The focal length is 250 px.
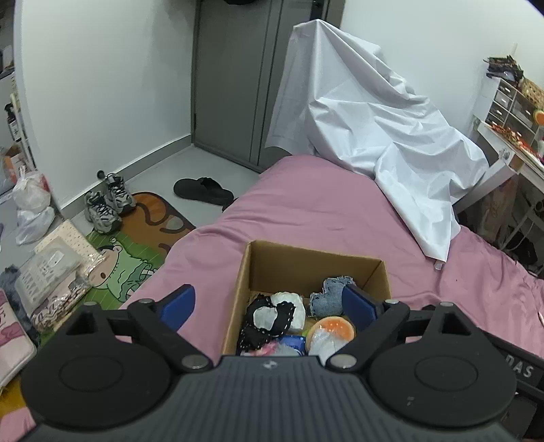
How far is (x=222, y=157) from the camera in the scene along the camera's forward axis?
142.0 cm

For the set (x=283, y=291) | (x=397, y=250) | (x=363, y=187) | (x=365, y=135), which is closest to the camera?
(x=283, y=291)

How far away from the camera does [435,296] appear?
0.321 metres

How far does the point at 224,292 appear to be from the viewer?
30.8 centimetres

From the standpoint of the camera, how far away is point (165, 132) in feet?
4.190

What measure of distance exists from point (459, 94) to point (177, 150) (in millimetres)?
1469

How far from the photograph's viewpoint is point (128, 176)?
1.160 m

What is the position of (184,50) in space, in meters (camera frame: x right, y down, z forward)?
(-0.450, -0.944, 1.051)

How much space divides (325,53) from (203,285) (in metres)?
0.602

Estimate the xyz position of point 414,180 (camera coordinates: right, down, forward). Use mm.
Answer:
(372, -121, 567)

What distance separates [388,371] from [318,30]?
2.276ft

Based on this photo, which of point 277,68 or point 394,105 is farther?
point 277,68

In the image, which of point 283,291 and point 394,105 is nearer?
point 283,291

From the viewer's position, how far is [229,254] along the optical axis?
351 millimetres

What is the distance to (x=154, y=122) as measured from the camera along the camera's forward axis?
46.03 inches

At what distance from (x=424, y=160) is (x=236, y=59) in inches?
38.65

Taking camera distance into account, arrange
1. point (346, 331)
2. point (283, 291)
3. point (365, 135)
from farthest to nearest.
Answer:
1. point (365, 135)
2. point (283, 291)
3. point (346, 331)

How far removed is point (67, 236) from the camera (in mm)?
818

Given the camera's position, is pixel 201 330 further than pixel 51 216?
No

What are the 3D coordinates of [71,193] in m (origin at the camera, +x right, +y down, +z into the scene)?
(-0.918, -0.156, 0.906)

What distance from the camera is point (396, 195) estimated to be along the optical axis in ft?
1.586

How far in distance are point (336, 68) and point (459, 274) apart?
57.1cm

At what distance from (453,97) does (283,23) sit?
751mm
